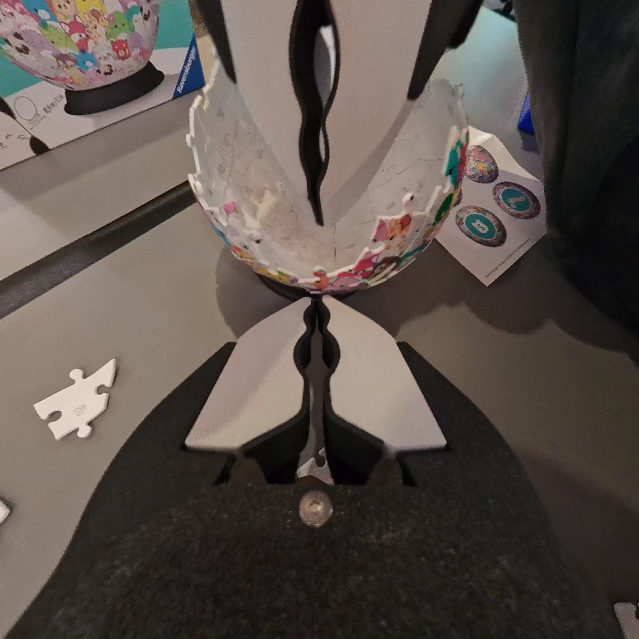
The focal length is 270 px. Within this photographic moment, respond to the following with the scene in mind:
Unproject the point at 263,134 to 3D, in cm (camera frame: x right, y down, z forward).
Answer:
(-2.0, -6.7, 9.9)

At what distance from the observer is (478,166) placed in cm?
26.2

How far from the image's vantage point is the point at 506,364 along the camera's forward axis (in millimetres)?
184

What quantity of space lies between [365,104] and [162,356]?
0.516 feet

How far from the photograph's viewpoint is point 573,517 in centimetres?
15.2

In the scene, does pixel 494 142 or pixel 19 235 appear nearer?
pixel 19 235

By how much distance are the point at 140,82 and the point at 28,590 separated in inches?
12.88

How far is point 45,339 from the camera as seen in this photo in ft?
0.509

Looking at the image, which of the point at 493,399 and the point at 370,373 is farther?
the point at 493,399

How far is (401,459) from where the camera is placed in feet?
0.200

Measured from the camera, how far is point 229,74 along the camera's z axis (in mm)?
90

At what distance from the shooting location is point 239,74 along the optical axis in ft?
0.291

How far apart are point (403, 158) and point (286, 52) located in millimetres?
55

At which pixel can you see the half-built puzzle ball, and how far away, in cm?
[276, 213], 16.2 cm

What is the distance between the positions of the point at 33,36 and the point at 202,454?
27.5 centimetres

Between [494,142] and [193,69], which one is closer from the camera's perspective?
[193,69]

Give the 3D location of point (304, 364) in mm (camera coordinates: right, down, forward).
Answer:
(-6, 17, 104)

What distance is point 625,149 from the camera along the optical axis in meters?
0.129

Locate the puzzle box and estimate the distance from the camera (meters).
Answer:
[102, 83], 0.205 meters
